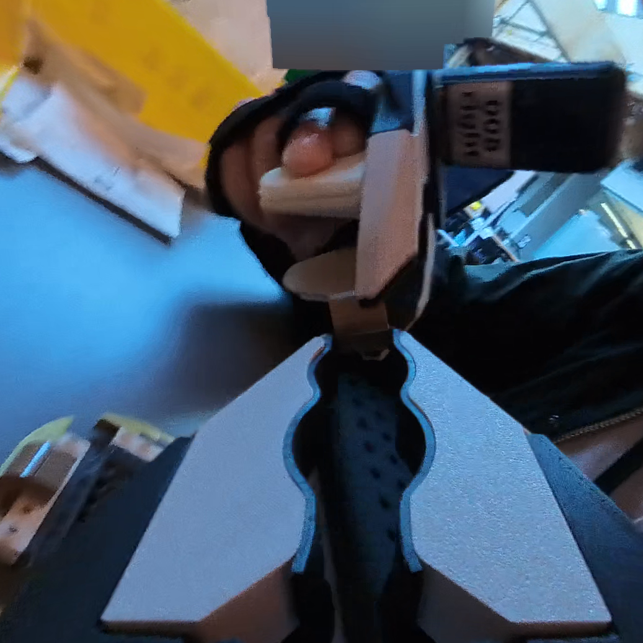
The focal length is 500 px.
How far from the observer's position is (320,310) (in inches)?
16.82

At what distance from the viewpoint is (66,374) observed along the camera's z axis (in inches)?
8.93

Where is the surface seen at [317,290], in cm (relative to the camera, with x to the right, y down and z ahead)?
(0.0, -1.0, 19.8)

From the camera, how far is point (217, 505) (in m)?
0.08

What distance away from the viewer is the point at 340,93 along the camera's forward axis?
7.56 inches

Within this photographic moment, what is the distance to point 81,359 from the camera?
23.9 cm

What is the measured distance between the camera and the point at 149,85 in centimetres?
47.2

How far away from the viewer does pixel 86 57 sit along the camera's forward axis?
460 mm

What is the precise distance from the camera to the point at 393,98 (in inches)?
7.32

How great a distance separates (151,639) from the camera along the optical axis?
0.197ft
